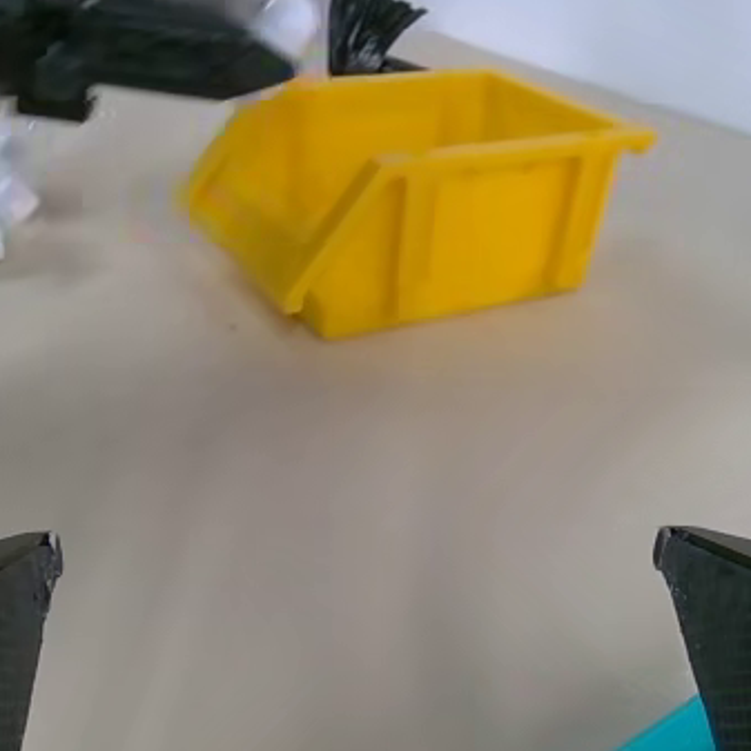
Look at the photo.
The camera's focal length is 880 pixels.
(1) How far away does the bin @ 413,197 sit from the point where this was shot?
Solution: The camera is 347mm from the bin @ 413,197.
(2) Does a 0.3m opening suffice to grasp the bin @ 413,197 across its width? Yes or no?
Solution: Yes
